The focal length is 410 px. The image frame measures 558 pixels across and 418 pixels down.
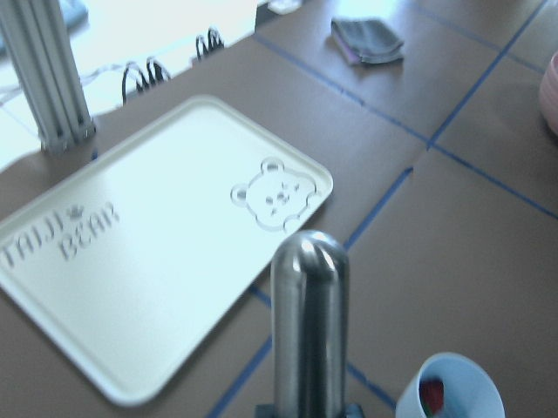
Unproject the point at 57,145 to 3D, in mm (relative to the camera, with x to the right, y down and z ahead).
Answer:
(-301, -89, 549)

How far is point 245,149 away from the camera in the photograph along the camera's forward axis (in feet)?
2.003

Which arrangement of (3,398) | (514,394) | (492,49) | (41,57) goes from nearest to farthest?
(3,398) → (514,394) → (41,57) → (492,49)

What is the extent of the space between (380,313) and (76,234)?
37.2 centimetres

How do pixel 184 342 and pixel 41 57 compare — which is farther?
pixel 41 57

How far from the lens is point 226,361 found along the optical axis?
0.417 metres

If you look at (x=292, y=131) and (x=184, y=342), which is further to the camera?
(x=292, y=131)

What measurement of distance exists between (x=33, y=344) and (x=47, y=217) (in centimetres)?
15.9

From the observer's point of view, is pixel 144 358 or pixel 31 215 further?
pixel 31 215

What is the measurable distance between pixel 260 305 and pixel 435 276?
0.747ft

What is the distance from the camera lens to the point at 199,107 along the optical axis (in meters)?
0.652

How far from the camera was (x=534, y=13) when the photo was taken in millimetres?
1046

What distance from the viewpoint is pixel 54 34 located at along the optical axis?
457 mm

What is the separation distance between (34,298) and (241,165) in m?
0.303

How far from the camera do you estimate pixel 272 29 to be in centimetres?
82.5

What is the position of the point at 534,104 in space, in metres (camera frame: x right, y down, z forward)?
(0.499, -0.209, 0.791)

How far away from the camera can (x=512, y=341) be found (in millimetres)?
472

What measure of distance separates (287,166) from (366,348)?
0.915 feet

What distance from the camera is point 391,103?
731mm

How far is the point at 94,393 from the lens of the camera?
1.255 ft

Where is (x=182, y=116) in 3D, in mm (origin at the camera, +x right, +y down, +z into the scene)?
(-151, -149, 635)

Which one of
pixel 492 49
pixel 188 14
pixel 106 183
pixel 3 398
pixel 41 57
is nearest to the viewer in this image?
pixel 3 398

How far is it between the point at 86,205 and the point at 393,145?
46.5 centimetres
